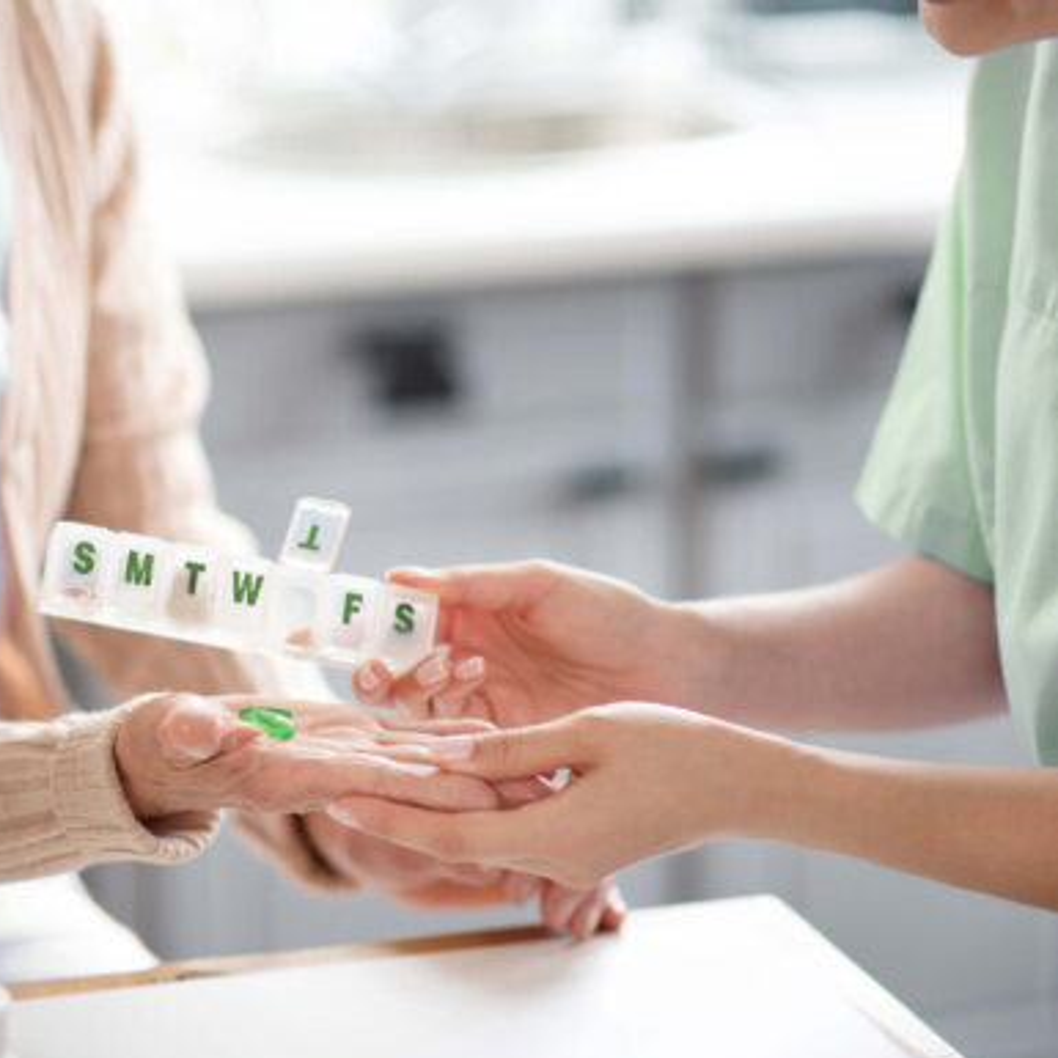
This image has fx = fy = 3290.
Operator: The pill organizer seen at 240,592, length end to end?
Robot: Around 0.16 m.
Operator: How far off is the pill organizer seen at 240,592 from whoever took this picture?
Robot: Around 1.33 m.
